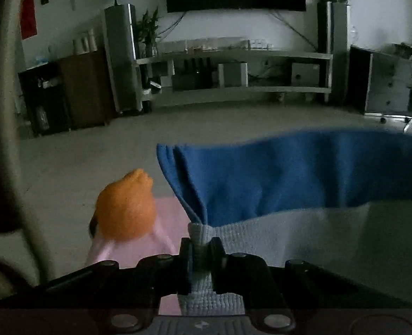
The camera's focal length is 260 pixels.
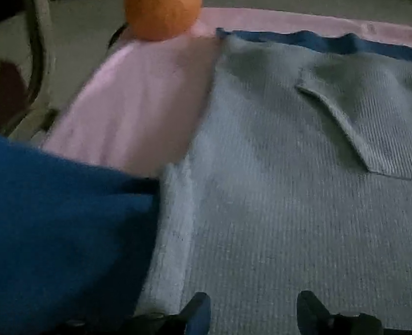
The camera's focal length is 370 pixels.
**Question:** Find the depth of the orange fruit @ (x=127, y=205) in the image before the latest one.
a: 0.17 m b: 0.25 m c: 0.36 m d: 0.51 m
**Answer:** c: 0.36 m

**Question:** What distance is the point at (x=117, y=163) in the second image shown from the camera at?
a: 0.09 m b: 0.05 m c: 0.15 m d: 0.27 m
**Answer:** d: 0.27 m

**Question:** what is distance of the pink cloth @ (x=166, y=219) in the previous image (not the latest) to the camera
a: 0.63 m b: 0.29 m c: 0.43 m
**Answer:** c: 0.43 m

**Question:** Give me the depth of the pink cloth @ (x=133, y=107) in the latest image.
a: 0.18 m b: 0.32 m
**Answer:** b: 0.32 m

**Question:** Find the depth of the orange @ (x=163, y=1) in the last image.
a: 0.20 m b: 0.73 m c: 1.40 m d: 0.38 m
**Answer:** d: 0.38 m

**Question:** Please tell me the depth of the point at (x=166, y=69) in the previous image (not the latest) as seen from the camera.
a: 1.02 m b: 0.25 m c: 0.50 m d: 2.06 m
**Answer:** d: 2.06 m

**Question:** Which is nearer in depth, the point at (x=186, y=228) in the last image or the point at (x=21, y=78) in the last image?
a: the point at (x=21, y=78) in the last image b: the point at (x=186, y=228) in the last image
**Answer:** b: the point at (x=186, y=228) in the last image

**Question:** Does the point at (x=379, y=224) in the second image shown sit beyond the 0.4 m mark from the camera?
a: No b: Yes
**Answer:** a: No

